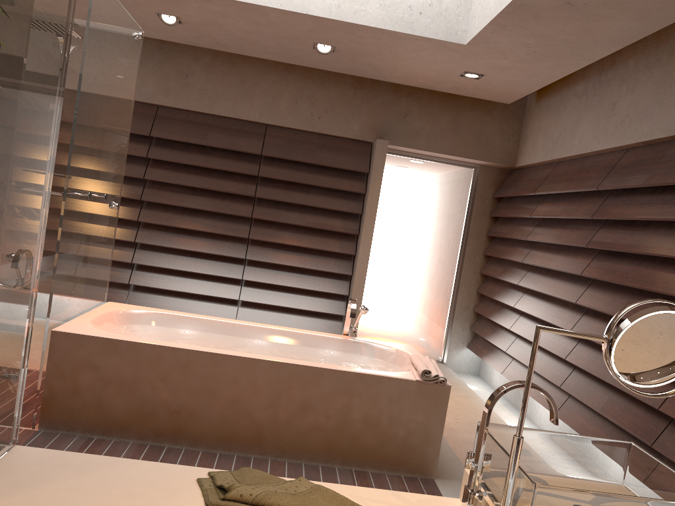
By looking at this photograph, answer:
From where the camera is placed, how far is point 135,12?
4.26 metres

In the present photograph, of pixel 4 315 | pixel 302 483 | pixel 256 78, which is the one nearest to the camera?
pixel 4 315

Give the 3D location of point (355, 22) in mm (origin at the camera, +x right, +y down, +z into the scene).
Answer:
(116, -1474, 3730)

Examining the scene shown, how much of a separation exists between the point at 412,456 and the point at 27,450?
6.84 ft

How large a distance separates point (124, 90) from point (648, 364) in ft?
10.4

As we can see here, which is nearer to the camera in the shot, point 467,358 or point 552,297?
point 552,297

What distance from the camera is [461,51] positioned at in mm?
3951

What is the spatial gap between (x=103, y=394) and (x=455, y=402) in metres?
2.66

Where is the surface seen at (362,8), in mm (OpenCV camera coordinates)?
(162, -1562, 3730)

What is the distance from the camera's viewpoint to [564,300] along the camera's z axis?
4002 millimetres

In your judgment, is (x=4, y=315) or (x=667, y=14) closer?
(x=4, y=315)

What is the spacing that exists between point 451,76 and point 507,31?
3.78ft

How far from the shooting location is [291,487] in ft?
4.32

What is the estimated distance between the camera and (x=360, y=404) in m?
2.97

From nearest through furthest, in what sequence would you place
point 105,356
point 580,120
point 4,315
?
1. point 4,315
2. point 105,356
3. point 580,120

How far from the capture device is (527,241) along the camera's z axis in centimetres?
500

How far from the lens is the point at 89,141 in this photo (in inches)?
117

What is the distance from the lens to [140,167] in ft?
17.0

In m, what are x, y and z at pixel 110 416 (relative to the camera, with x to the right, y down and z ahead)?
(-1.12, 0.81, 2.88)

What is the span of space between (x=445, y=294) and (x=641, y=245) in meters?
2.67

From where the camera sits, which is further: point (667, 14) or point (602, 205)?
point (602, 205)

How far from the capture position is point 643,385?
3.71 feet

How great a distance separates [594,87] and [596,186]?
0.86 meters
